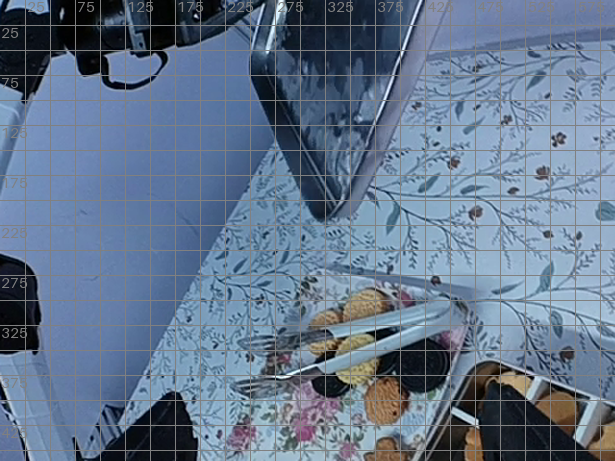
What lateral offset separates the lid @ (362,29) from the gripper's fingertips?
right: 0.013 m
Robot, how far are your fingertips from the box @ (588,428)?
0.199 m
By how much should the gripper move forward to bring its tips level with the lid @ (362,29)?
0.139 m
